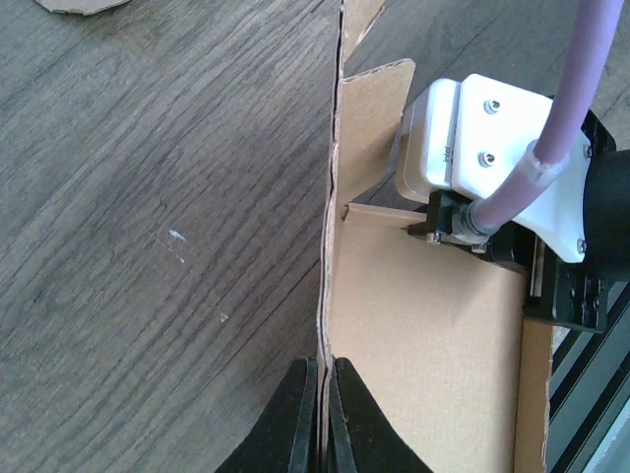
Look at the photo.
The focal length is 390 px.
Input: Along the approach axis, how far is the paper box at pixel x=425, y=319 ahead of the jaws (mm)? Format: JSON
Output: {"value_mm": 145}
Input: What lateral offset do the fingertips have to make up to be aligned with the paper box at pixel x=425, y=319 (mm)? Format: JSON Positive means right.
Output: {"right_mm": 73}
